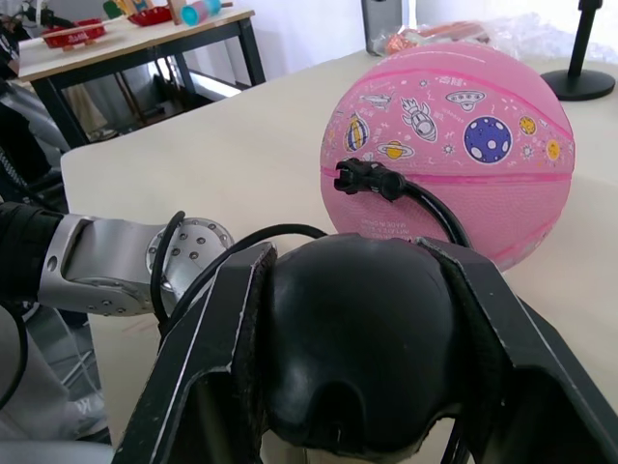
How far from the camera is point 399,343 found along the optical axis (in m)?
0.06

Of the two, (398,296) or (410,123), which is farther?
(410,123)

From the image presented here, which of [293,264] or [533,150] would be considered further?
[533,150]

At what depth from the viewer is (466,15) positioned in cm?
85.1

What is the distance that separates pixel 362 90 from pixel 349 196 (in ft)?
0.24

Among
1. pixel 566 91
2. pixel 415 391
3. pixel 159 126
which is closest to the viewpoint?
pixel 415 391

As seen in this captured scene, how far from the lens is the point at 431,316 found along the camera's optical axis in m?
0.07

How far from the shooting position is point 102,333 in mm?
326

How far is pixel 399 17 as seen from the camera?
31.84 inches

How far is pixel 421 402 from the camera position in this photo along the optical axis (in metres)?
0.06

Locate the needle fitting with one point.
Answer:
[368,178]

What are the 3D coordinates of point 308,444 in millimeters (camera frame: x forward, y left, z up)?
(60, 0, -35)

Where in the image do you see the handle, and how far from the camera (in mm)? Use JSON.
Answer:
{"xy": [362, 334], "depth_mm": 62}

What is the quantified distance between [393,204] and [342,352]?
17.1 centimetres

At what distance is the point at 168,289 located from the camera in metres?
0.24

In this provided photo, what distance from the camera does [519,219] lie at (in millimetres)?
224

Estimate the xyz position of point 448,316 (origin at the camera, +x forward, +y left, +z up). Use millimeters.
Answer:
(66, -24, -15)

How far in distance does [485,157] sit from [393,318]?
17.6 centimetres

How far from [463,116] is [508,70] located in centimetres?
5.1
